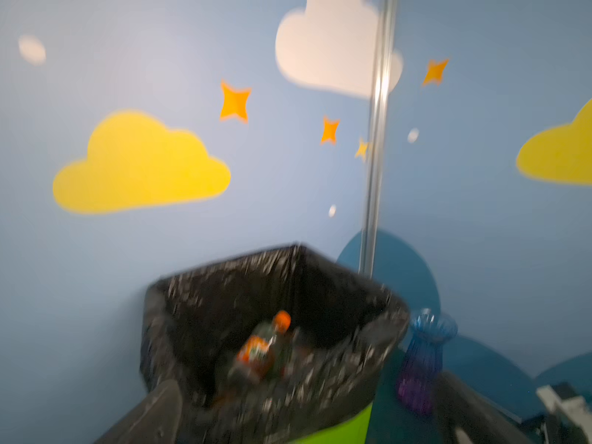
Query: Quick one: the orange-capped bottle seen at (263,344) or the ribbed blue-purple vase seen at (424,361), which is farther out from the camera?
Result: The ribbed blue-purple vase.
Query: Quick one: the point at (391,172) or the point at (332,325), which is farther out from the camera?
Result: The point at (391,172).
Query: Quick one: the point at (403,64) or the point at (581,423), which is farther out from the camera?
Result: The point at (403,64).
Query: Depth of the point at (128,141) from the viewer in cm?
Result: 36.9 cm.
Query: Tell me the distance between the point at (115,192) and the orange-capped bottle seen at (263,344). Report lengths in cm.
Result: 32.0 cm.
